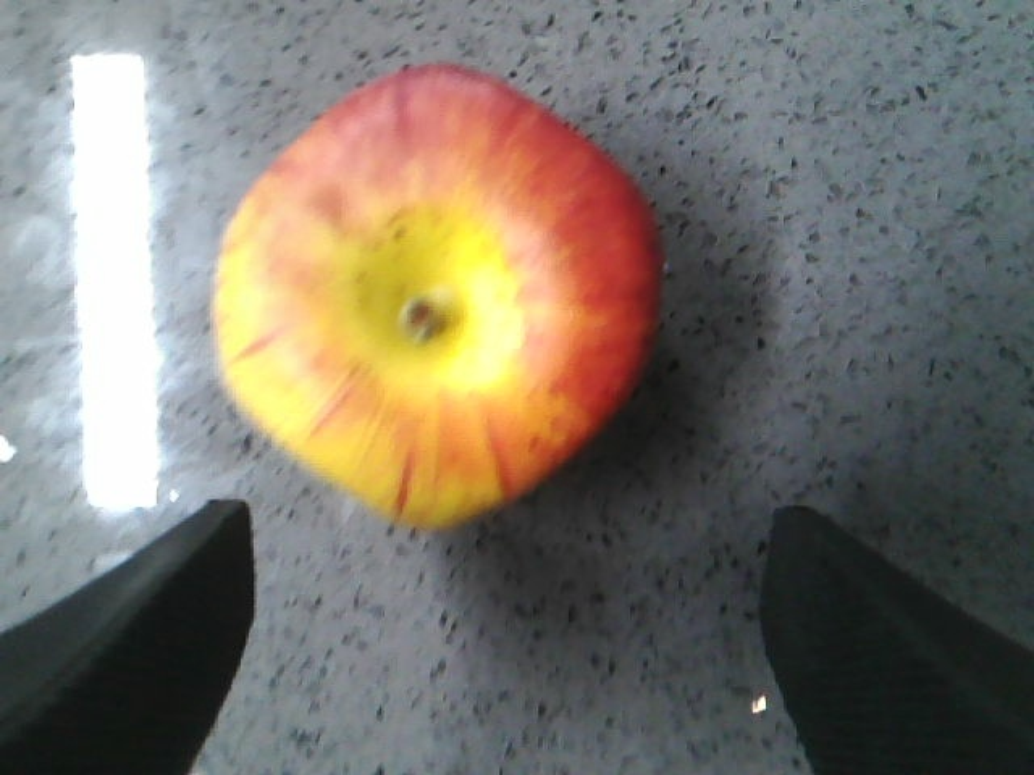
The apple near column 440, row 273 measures 6.5 cm across.
